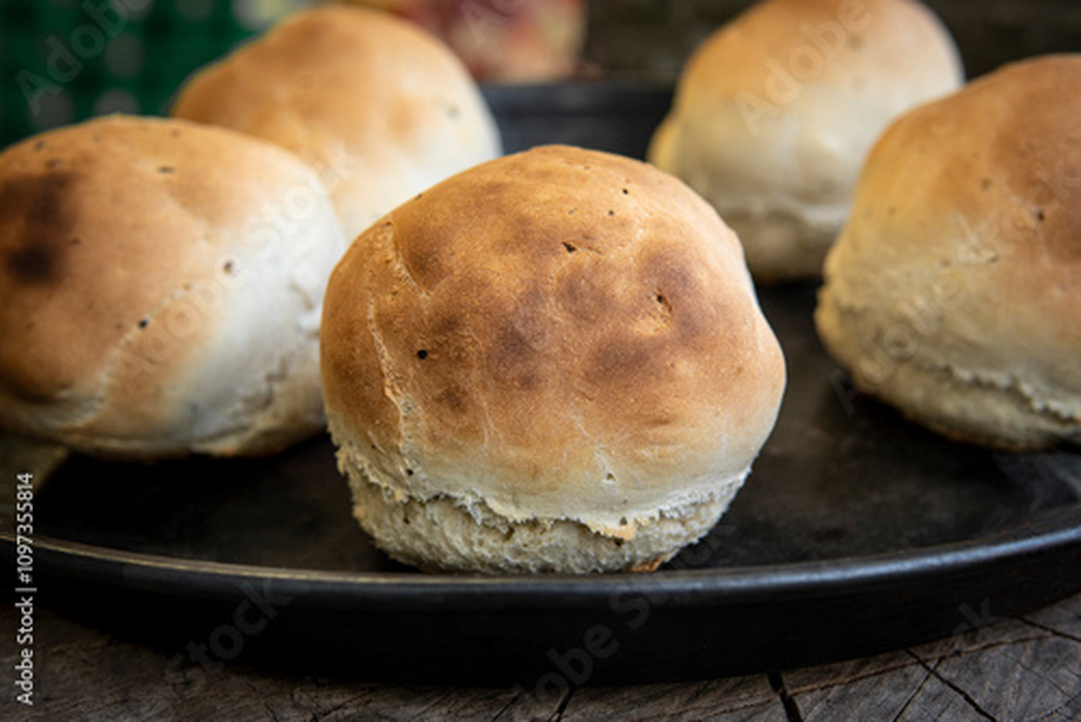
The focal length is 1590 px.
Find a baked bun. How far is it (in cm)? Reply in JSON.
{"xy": [548, 368], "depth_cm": 28.3}
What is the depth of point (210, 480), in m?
0.346
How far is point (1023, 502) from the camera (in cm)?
33.9
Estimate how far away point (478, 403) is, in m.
0.284
